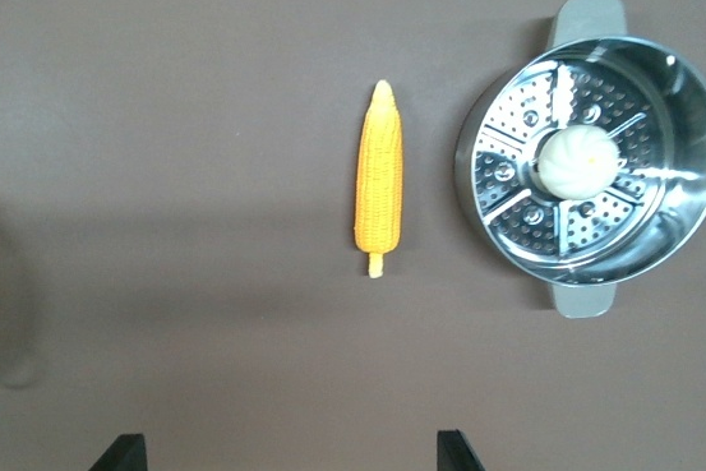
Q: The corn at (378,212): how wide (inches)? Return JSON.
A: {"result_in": 1.8}
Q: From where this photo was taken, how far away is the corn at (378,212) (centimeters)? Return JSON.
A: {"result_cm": 52.0}
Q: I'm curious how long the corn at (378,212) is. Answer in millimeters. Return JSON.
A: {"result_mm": 209}
